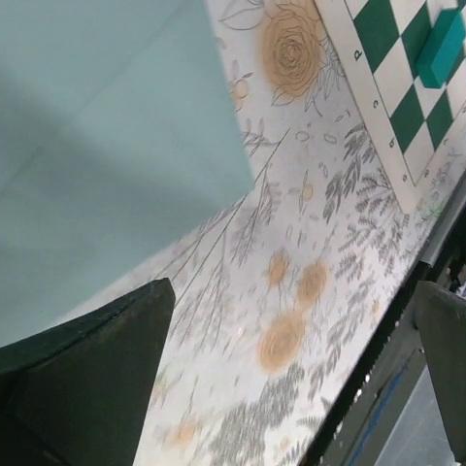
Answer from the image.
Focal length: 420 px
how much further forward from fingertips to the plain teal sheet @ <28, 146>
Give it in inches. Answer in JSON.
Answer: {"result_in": 1.2}
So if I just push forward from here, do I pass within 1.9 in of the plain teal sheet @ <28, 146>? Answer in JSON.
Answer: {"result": false}
